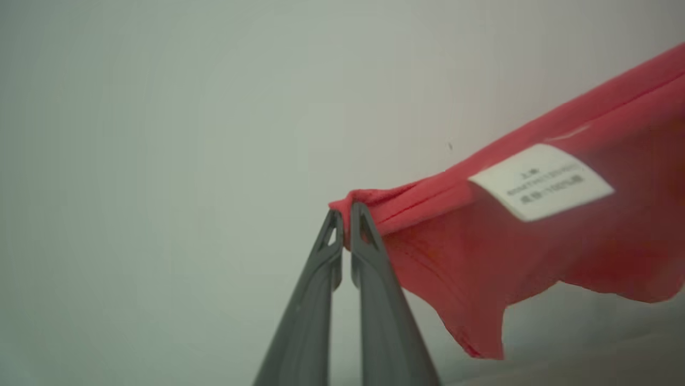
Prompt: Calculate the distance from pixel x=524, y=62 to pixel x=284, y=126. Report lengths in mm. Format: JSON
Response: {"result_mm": 384}

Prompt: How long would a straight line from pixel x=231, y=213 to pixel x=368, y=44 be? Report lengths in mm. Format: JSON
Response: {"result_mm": 356}

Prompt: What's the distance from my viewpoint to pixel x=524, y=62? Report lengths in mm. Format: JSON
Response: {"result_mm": 384}

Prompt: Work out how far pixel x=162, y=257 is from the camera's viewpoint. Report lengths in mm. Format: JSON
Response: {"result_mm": 449}

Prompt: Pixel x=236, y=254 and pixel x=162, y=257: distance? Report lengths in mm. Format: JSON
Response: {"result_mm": 131}

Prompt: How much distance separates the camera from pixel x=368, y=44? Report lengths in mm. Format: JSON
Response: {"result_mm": 399}

